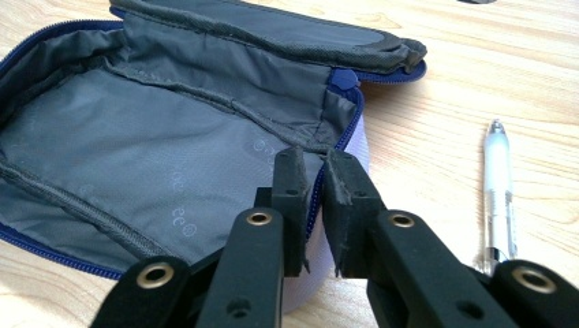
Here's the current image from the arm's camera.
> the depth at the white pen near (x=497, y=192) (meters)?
0.140
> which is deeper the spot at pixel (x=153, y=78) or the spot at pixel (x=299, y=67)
spot at pixel (x=153, y=78)
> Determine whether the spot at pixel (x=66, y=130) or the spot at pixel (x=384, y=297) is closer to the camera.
spot at pixel (x=384, y=297)
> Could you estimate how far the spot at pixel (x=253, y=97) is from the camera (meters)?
0.176
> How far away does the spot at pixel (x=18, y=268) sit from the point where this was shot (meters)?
0.132
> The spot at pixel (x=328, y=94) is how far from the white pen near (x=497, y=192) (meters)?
0.094
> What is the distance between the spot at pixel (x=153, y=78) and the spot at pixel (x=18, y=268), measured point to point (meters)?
0.125
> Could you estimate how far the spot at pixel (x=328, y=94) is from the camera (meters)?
0.154
